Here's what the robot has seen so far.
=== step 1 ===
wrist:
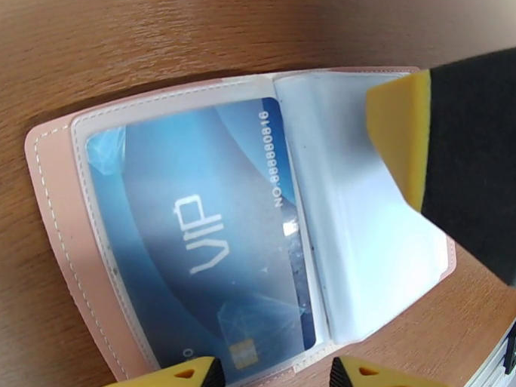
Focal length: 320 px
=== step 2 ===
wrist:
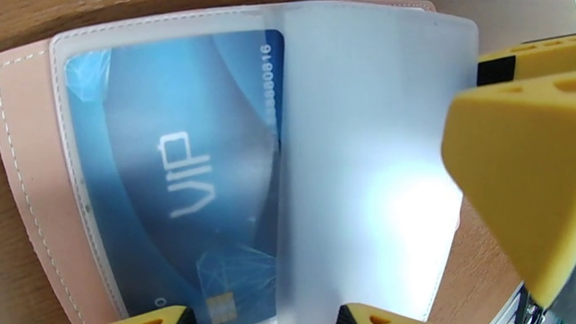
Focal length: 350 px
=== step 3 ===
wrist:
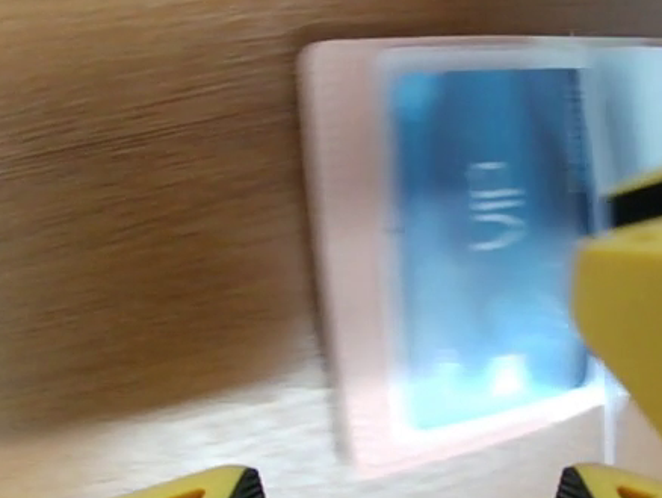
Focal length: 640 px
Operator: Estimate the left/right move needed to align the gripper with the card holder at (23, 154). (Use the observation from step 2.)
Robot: Left: 6.1 cm.
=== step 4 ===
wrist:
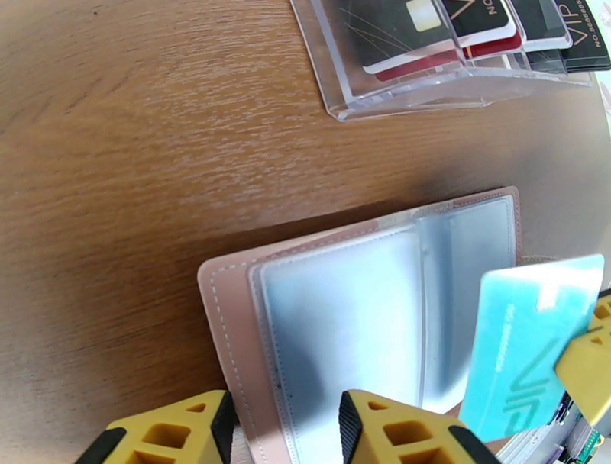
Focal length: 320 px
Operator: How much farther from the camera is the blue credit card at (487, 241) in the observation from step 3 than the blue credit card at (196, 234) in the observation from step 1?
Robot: 7.2 cm.
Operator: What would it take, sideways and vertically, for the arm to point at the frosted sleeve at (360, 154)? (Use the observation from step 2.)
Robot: Right: 2.1 cm; up: 4.1 cm.
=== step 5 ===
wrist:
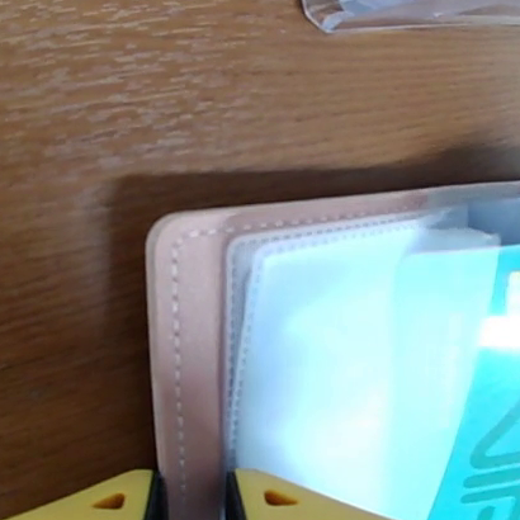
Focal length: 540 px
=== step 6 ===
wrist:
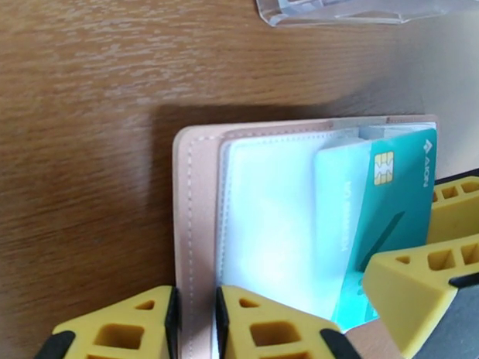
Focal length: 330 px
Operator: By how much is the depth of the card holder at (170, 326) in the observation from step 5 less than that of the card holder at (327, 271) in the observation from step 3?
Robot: 5.9 cm.
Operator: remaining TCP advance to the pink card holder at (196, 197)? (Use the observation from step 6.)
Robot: 1.0 cm.
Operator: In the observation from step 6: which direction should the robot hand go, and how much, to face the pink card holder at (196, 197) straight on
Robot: Left: 0.4 cm; up: 3.0 cm.
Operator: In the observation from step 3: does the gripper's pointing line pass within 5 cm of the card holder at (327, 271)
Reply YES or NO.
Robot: YES.
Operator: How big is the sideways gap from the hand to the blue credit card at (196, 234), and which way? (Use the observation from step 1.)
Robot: Left: 2.4 cm.
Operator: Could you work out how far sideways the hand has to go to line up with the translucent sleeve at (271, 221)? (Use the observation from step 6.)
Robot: Right: 1.9 cm.
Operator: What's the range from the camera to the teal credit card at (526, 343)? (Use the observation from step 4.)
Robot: 8.1 cm.
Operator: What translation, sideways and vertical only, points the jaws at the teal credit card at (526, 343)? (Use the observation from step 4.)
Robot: Right: 7.7 cm; up: 1.6 cm.
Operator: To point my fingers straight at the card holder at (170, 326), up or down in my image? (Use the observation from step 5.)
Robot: Up.
